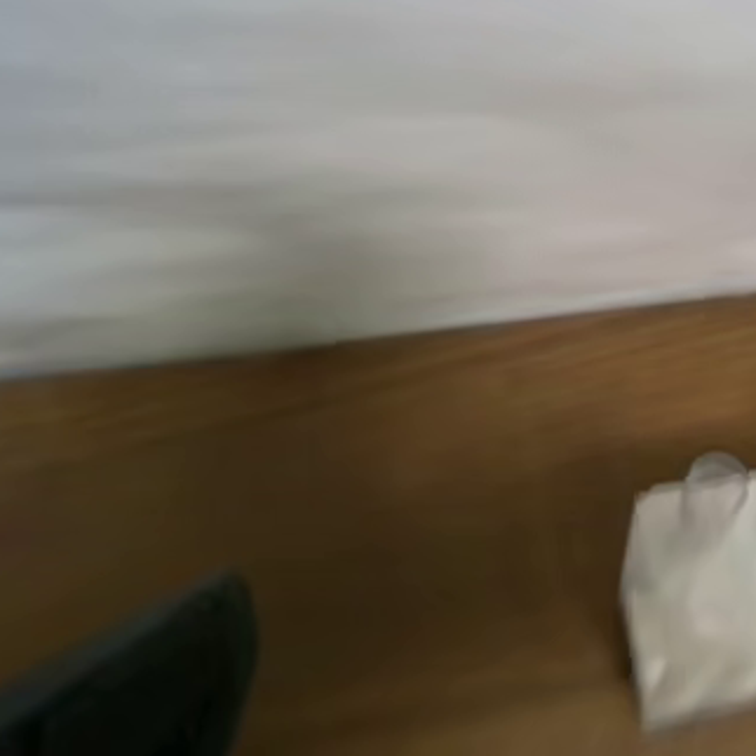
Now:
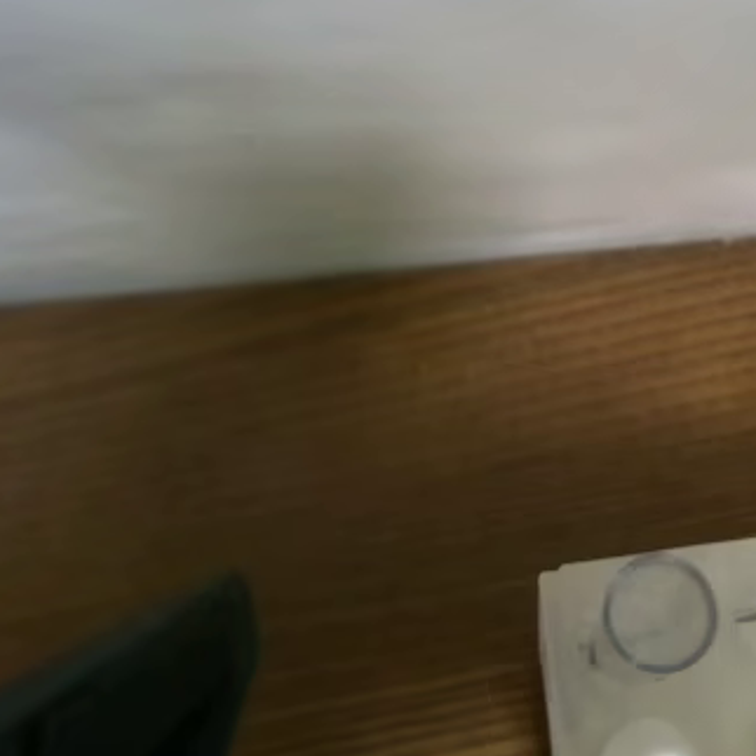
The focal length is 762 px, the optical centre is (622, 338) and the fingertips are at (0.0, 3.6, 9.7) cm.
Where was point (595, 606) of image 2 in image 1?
[673, 502]
